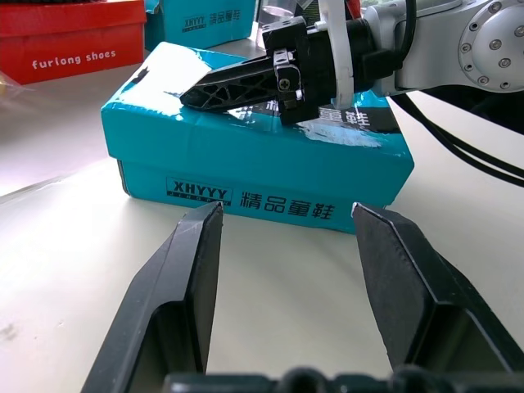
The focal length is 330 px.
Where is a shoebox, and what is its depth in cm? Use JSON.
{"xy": [300, 173], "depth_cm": 21.8}
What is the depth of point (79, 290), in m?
0.193
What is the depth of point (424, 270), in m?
0.064
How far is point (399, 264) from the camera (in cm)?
7.0
